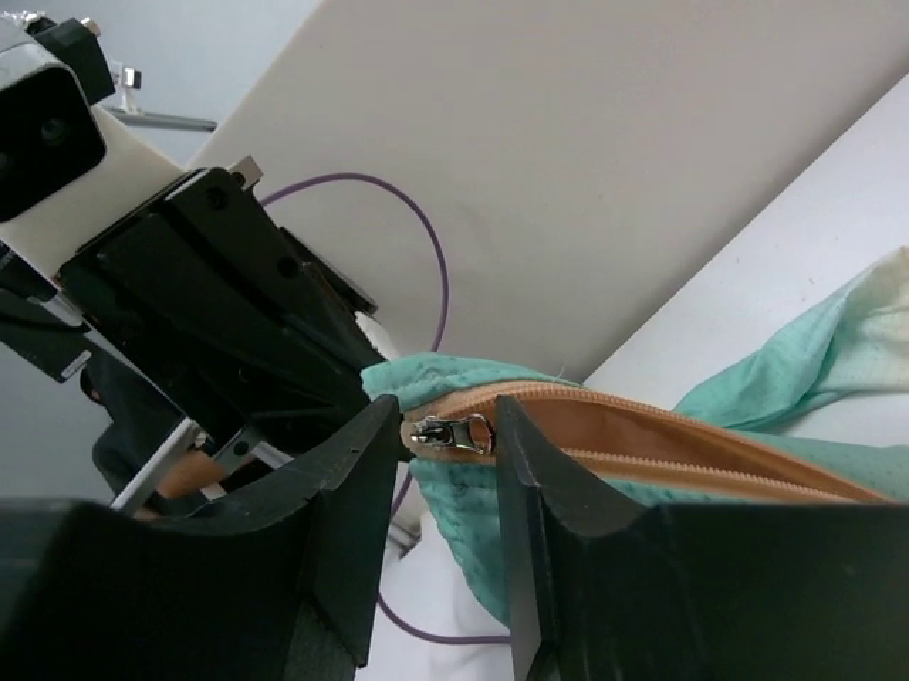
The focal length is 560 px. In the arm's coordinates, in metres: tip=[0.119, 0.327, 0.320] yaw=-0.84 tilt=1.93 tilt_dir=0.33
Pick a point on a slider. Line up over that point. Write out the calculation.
Slider: at (455, 436)
Going straight down, the gripper lands at: (471, 431)
Error right in the picture ≈ -0.004 m
Error up in the picture ≈ 0.000 m
Picture right, in the arm's axes = (cos(yaw), sin(yaw)) = (cos(-0.84), sin(-0.84)) = (0.667, -0.745)
Picture up, in the arm's axes = (-sin(yaw), cos(yaw)) = (0.745, 0.667)
Move = error right × picture right + error up × picture up = -0.004 × (0.667, -0.745) + 0.000 × (0.745, 0.667) = (-0.003, 0.003) m
New position = tip + move = (0.119, 0.327) + (-0.003, 0.003) = (0.116, 0.330) m
Distance to move = √((-0.003)² + 0.003²) = 0.004 m
Lined up already (within 0.02 m)? 0.004 < 0.02, so yes
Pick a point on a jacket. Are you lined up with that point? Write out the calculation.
Jacket: at (796, 356)
Going straight down, the gripper lands at: (471, 431)
Error right in the picture ≈ 0.118 m
Error up in the picture ≈ 0.285 m
Picture right, in the arm's axes = (cos(yaw), sin(yaw)) = (cos(-0.84), sin(-0.84)) = (0.667, -0.745)
Picture up, in the arm's axes = (-sin(yaw), cos(yaw)) = (0.745, 0.667)
Move = error right × picture right + error up × picture up = 0.118 × (0.667, -0.745) + 0.285 × (0.745, 0.667) = (0.291, 0.102) m
New position = tip + move = (0.119, 0.327) + (0.291, 0.102) = (0.410, 0.429) m
Distance to move = √(0.291² + 0.102²) = 0.308 m
Lined up (within 0.02 m)? 0.308 ≥ 0.02, so no
